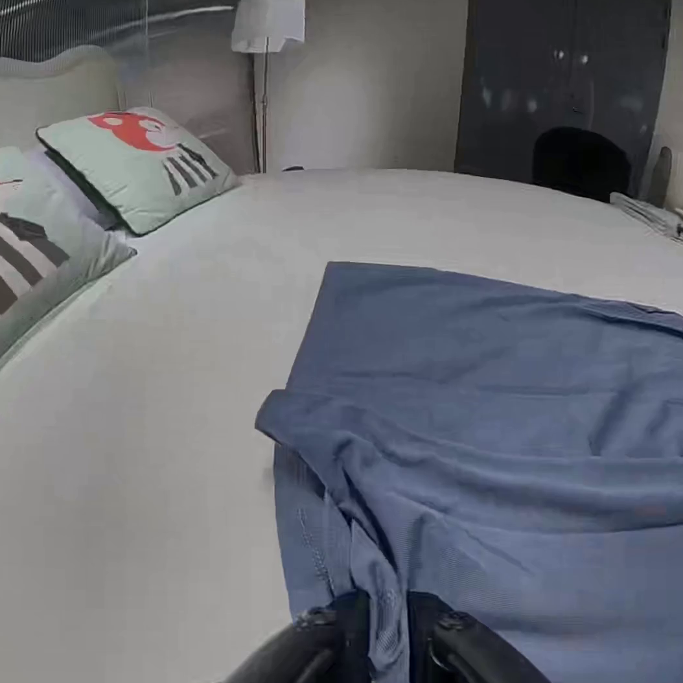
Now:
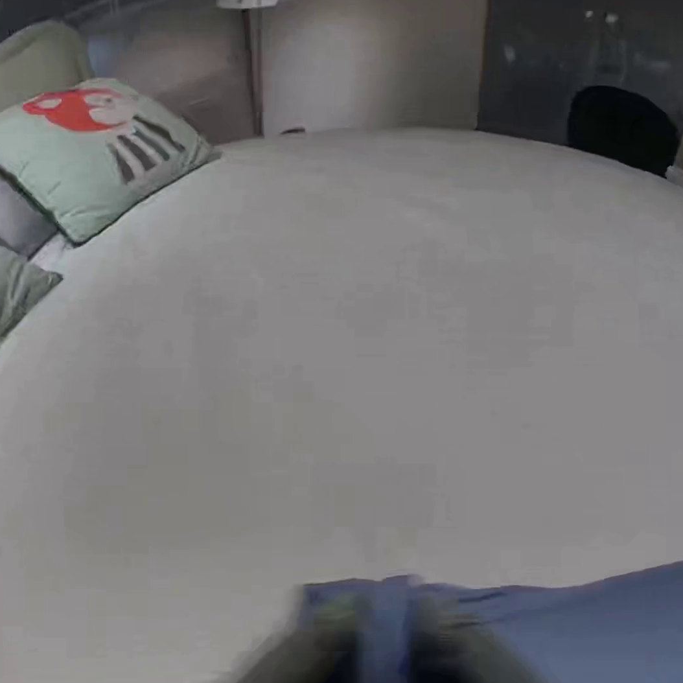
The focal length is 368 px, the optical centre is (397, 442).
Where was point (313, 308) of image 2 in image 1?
[346, 258]
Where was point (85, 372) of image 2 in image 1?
[192, 285]
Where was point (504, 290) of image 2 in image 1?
[455, 254]
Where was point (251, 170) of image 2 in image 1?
[277, 191]
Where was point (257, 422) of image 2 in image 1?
[322, 294]
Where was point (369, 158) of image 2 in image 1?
[368, 187]
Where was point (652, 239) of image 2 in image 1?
[572, 235]
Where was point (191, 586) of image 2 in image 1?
[290, 343]
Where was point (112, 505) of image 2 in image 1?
[233, 325]
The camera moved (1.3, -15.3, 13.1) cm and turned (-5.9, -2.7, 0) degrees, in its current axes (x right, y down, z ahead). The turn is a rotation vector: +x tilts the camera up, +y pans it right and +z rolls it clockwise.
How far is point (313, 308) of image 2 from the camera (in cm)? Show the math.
Same point in image 1: (346, 258)
Lens distortion: too large to triangulate
Depth by eye ≈ 21.4 cm
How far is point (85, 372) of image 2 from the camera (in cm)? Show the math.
Same point in image 1: (192, 285)
Lens distortion: too large to triangulate
Depth by eye ≈ 19.3 cm
